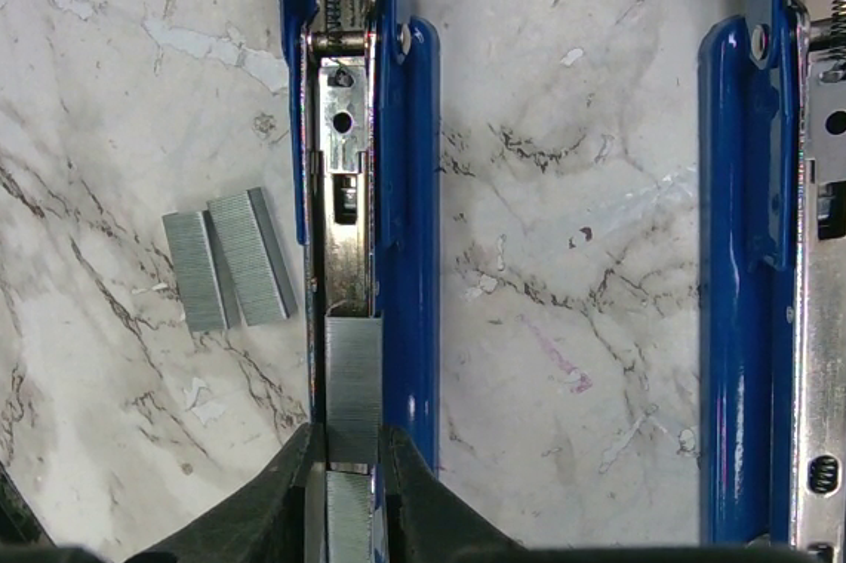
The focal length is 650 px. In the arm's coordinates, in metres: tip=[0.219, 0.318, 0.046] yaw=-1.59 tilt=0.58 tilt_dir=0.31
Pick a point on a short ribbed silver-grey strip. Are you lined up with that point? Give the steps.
Short ribbed silver-grey strip: pixel (239, 211)
Going straight down, the gripper lands at: (357, 436)
Offset right in the picture: about -0.037 m
Offset up in the picture: about 0.047 m
Picture right, in the arm's axes = (cos(yaw), sin(yaw)) = (cos(-1.59), sin(-1.59)) = (-0.019, -1.000)
Picture up, in the arm's axes = (-sin(yaw), cos(yaw)) = (1.000, -0.019)
Move = offset right * picture right + offset up * picture up = -0.037 * (-0.019, -1.000) + 0.047 * (1.000, -0.019) = (0.048, 0.036) m
Target = tip + move = (0.219, 0.318) + (0.048, 0.036) = (0.267, 0.354) m
Length of the move = sqrt(0.048^2 + 0.036^2) = 0.060 m
Lined up (within 0.02 m)? 0.060 >= 0.02, so no
